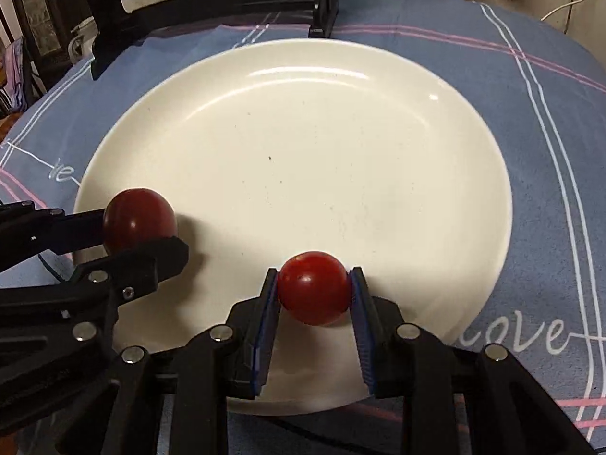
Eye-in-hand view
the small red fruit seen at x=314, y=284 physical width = 28 mm
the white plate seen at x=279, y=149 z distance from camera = 187 mm
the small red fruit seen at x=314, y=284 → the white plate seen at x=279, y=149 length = 107 mm
